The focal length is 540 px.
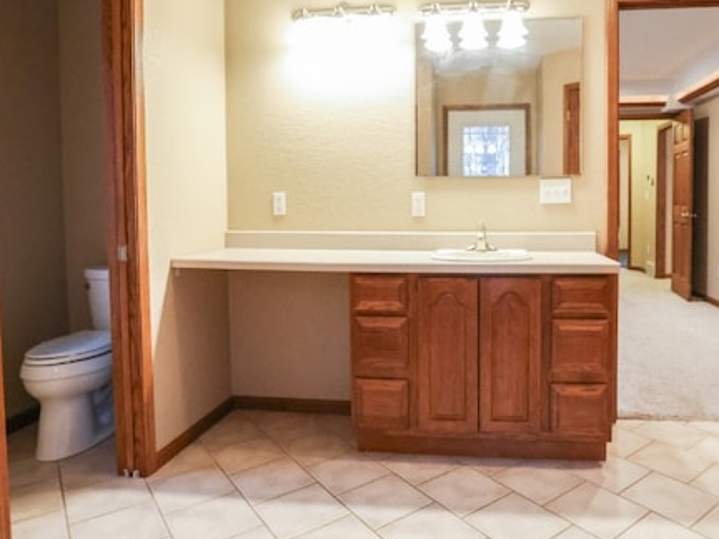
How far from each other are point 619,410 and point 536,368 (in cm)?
93

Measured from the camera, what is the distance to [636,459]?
214cm

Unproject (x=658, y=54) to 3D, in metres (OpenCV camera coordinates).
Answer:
(2.85, -2.06, 4.76)

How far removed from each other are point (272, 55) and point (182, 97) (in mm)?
542

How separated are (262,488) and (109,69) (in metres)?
1.66

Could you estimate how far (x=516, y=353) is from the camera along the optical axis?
2.07 metres

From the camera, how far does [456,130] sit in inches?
98.5

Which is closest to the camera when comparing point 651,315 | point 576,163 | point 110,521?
point 110,521

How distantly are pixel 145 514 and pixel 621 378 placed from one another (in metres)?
2.56

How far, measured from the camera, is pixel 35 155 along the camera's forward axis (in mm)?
2853

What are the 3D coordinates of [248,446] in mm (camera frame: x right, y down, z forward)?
(-469, 771, 2496)

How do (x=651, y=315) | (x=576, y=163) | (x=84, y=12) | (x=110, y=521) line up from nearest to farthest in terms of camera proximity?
(x=110, y=521)
(x=576, y=163)
(x=84, y=12)
(x=651, y=315)

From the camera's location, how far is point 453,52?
8.07 ft

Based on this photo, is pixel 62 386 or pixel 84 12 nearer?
pixel 62 386

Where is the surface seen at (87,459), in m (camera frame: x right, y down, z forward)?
(-1.10, 0.78, 2.44)

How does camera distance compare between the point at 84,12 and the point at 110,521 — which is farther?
the point at 84,12

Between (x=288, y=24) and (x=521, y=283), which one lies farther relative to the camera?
(x=288, y=24)

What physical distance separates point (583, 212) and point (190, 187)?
1.78 m

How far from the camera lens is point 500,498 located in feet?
6.34

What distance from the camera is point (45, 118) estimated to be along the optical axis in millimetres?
2888

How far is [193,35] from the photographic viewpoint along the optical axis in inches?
97.2

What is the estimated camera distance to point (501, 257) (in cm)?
220

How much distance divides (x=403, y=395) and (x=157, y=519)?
0.94m
